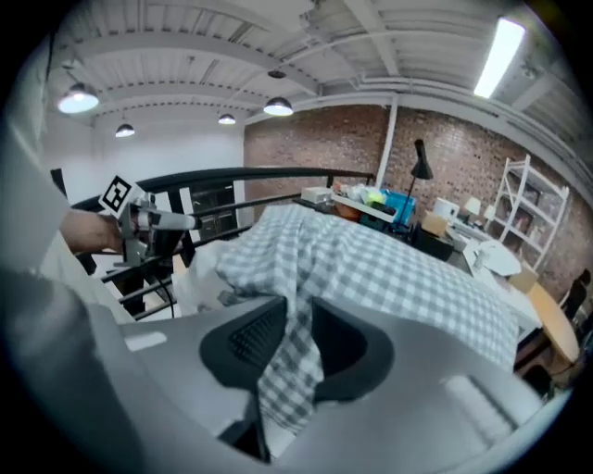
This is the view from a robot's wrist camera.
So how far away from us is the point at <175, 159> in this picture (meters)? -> Around 3.81 meters.
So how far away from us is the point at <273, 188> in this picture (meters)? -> Around 4.90 meters.
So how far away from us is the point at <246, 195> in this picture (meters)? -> Around 6.56 meters.
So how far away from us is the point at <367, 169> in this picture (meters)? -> Around 2.57 meters.
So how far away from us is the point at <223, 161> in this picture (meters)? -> Around 5.30 meters.
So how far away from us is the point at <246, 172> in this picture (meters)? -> Around 0.77 meters.
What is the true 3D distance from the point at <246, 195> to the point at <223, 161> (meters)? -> Somewhere around 1.93 meters.
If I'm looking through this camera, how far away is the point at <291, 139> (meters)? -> About 3.72 meters from the camera.
